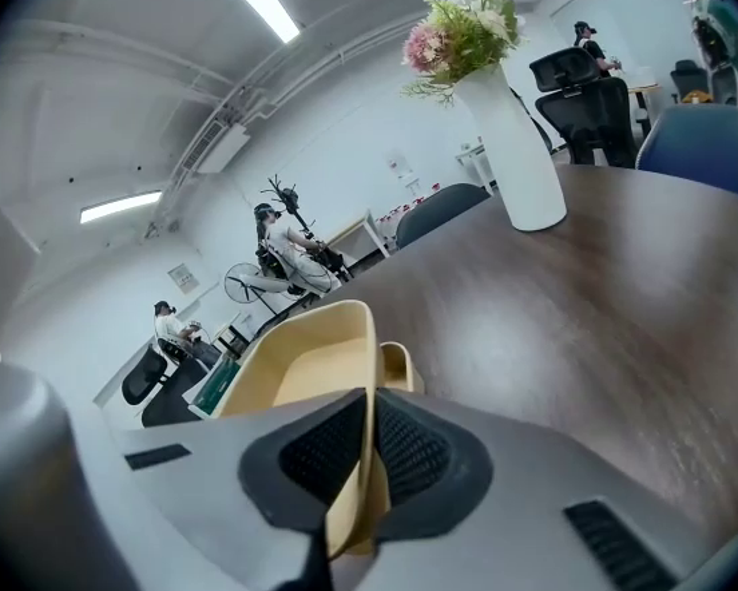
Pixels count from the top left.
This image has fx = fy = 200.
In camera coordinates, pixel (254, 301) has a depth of 375.5 centimetres.
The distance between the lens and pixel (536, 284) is 18.1 centimetres.
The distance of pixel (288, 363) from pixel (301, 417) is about 11.3 centimetres.
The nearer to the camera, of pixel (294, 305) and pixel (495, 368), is pixel (495, 368).
